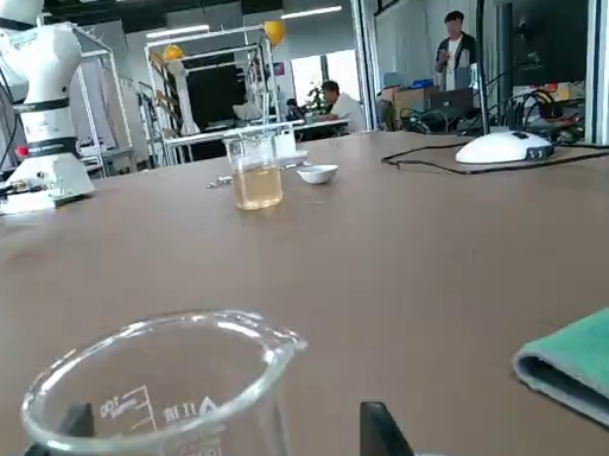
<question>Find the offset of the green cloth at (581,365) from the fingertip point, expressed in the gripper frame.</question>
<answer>13.5 cm right, then 0.5 cm up, then 2.2 cm forward</answer>
